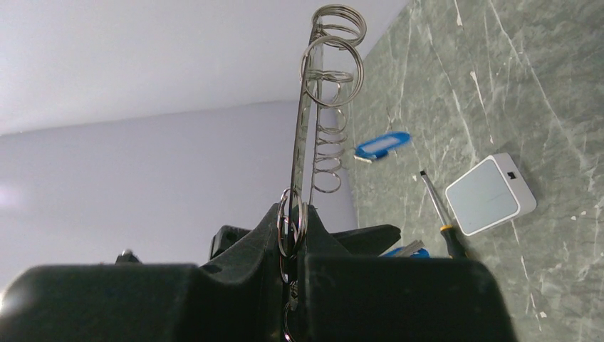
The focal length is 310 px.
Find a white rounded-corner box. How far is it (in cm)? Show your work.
Position in the image: (489, 195)
Edge pixels: (476, 165), (501, 222)
Apparent span = sqrt((501 - 476)**2 + (222 - 165)**2) = 62 px
True span ~ 7.0 cm
Depth = focal length * true span / apparent span = 310 * 7.0 / 62 = 35.0 cm
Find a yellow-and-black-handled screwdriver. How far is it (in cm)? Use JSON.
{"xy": [456, 249], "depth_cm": 43.5}
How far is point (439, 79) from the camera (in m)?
0.442
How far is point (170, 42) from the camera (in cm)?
51.5
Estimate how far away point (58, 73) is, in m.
0.547
